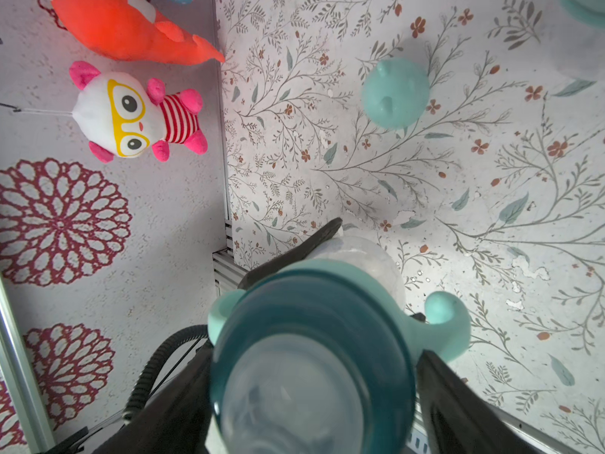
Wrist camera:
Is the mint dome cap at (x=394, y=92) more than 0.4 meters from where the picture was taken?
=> no
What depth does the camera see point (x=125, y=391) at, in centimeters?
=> about 61 centimeters
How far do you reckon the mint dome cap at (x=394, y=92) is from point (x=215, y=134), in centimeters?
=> about 44 centimeters
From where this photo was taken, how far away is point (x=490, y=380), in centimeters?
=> about 28 centimeters
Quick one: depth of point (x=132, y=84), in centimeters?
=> about 41 centimeters
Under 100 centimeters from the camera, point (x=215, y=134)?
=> yes
